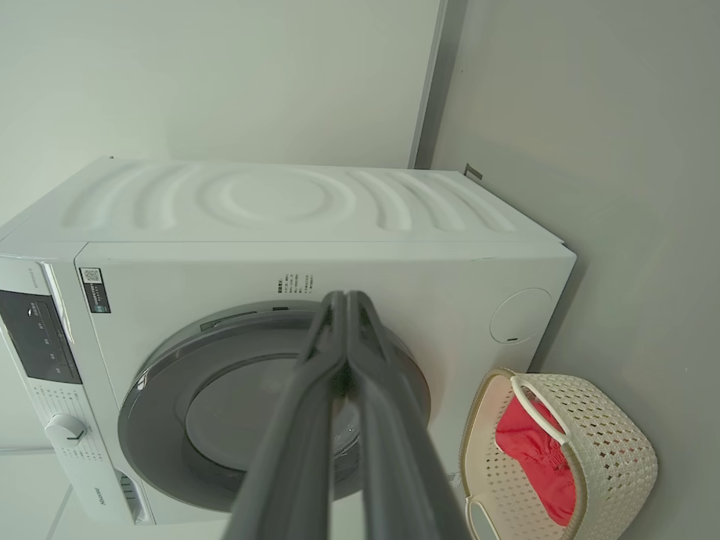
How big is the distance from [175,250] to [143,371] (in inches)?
6.39

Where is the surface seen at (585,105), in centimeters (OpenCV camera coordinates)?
(32.8, -24.0, 59.5)

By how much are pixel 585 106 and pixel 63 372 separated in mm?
836

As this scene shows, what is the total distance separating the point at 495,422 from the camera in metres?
0.566

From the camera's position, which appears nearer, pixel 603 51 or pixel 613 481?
pixel 613 481

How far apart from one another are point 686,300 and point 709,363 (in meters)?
0.069

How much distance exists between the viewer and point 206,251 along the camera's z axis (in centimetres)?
47.8

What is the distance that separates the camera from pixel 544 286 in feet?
1.785

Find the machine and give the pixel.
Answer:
(301, 213)

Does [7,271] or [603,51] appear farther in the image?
[603,51]

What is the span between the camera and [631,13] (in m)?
0.519

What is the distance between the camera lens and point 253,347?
481 mm

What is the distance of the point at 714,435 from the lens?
0.375 metres

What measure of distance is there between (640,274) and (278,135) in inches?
30.03

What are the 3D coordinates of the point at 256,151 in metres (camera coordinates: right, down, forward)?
(-0.251, -0.284, 0.927)

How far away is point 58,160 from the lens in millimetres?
862

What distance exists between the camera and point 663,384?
0.436 metres

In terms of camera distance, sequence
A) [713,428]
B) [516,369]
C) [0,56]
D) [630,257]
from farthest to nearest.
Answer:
1. [0,56]
2. [516,369]
3. [630,257]
4. [713,428]
